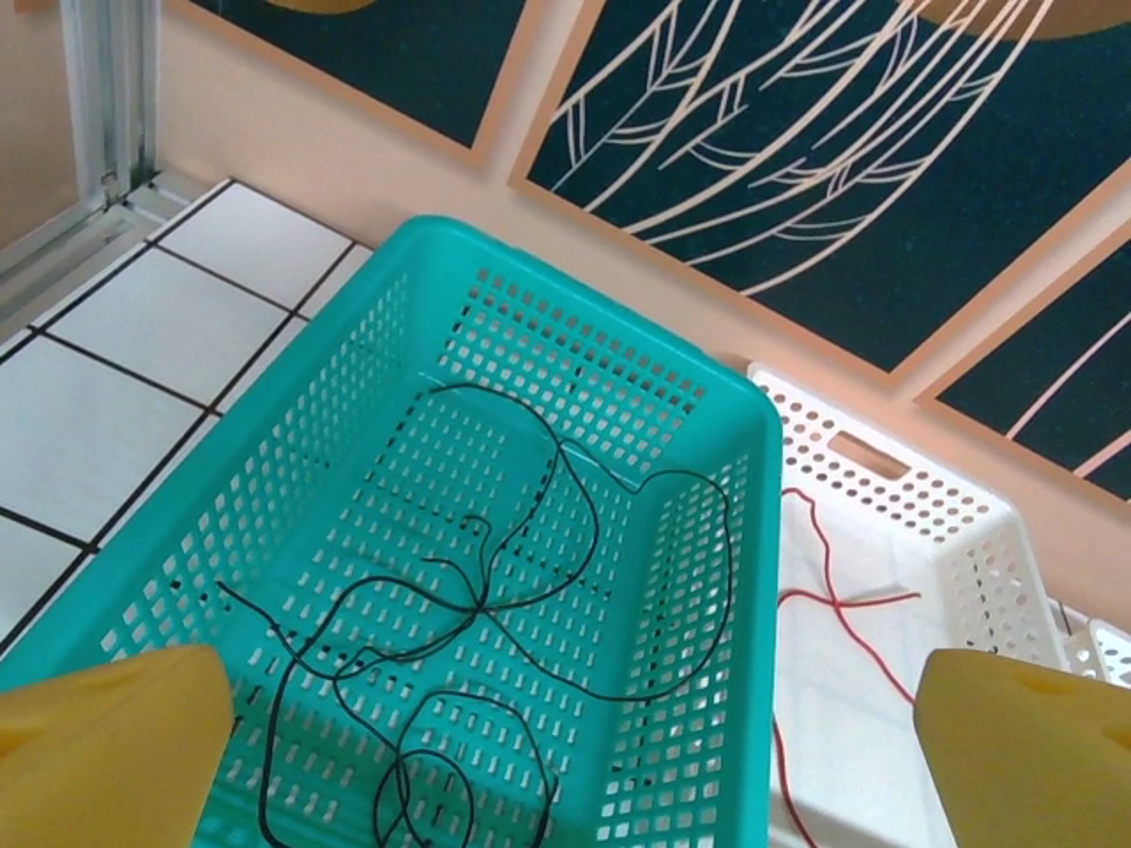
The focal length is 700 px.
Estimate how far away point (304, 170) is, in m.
0.511
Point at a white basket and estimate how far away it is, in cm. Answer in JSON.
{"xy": [921, 529], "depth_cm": 57.3}
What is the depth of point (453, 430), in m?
0.461
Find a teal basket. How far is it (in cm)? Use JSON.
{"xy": [347, 472], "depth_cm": 40.6}
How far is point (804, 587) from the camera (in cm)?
50.6
